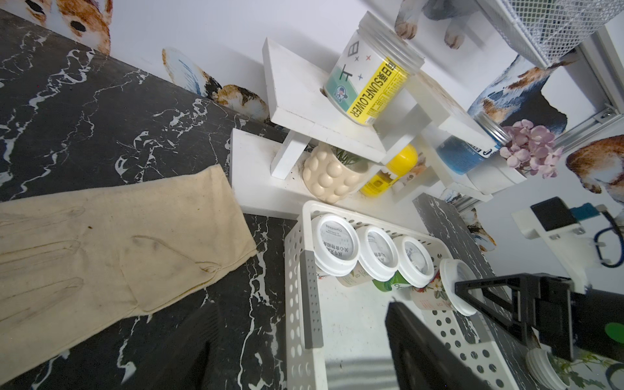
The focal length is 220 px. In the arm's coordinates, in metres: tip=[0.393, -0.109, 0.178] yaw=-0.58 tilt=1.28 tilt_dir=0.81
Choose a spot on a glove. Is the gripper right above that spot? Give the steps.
Glove: pixel (117, 252)
Where the gripper would land: (214, 364)
Error right in the image: about -0.109 m
Error up in the image: about 0.070 m
Image right, in the arm's axes = (cos(yaw), sin(yaw)) = (cos(-0.58), sin(-0.58)) = (0.836, -0.548)
Image up, in the arm's axes = (-sin(yaw), cos(yaw)) = (0.548, 0.836)
Move = error right * image right + error up * image up = -0.109 * (0.836, -0.548) + 0.070 * (0.548, 0.836) = (-0.053, 0.118) m
Goal = tip + move = (0.393, -0.109) + (-0.053, 0.118) = (0.340, 0.009) m
Length of the move = sqrt((-0.053)^2 + 0.118^2) = 0.129 m
Lined up (within 0.02 m)? 0.129 >= 0.02, so no
